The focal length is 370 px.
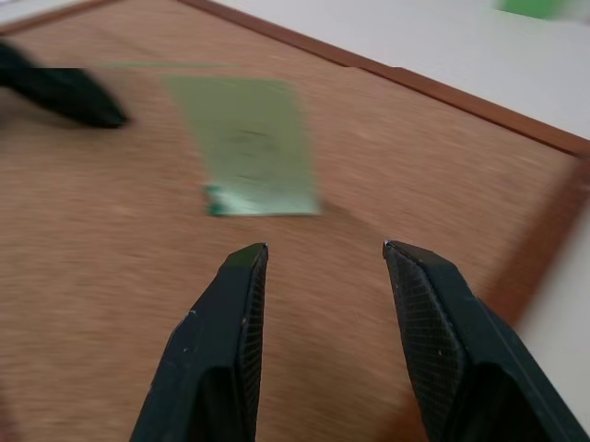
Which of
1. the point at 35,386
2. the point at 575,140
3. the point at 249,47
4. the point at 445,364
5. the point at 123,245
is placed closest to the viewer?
the point at 445,364

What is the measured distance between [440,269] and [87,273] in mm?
136

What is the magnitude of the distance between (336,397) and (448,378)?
0.047 metres

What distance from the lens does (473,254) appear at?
0.149 m

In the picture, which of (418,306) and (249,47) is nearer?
(418,306)

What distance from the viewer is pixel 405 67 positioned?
27.2cm

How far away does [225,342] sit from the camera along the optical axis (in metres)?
0.062

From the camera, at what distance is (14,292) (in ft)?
0.467

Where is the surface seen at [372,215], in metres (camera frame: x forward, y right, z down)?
(0.165, 0.038, -0.003)

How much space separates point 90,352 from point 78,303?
0.89 inches

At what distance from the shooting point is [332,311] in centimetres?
12.9

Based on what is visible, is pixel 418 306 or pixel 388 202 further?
pixel 388 202

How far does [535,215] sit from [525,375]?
5.13 inches

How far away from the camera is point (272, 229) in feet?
0.526

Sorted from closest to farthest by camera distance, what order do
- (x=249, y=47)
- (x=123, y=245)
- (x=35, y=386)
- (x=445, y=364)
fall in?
(x=445, y=364), (x=35, y=386), (x=123, y=245), (x=249, y=47)

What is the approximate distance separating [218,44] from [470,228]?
23.3 centimetres

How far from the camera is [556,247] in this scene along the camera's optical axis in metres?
0.151

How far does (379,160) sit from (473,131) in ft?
0.209

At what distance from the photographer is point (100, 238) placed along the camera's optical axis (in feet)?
0.522

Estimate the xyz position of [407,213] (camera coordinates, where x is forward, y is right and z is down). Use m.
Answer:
(0.165, 0.055, -0.003)

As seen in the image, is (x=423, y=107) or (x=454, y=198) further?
(x=423, y=107)

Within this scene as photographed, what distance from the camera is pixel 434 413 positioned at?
0.226 feet

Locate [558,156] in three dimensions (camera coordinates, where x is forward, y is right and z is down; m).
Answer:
(0.190, 0.143, -0.034)
